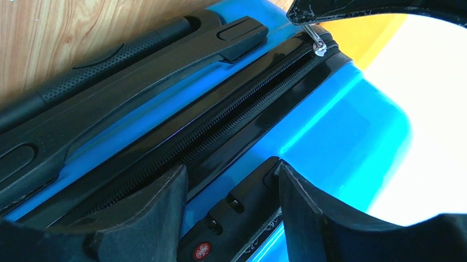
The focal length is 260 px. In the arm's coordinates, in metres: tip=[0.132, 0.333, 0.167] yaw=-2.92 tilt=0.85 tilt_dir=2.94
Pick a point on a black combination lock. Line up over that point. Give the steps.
Black combination lock: pixel (232, 230)
Where the gripper would land: (139, 91)
Offset right in the picture ≈ -0.019 m, ignoring height (the point only appears right of the landing spot because of the viewpoint)
Offset up in the picture ≈ -0.006 m
Picture right, in the arm's axes = (cos(yaw), sin(yaw)) = (cos(-2.92), sin(-2.92)) = (-0.976, -0.220)
Picture up, in the arm's axes = (-sin(yaw), cos(yaw)) = (0.220, -0.976)
Move = offset right * picture right + offset up * picture up = -0.019 * (-0.976, -0.220) + (-0.006) * (0.220, -0.976) = (0.017, 0.010) m
New position = tip + move = (0.132, 0.333) + (0.017, 0.010) = (0.149, 0.343) m
Length of the move = sqrt(0.017^2 + 0.010^2) = 0.01972 m
Lined up to begin with (within 0.02 m)? 0.01972 < 0.02, so yes
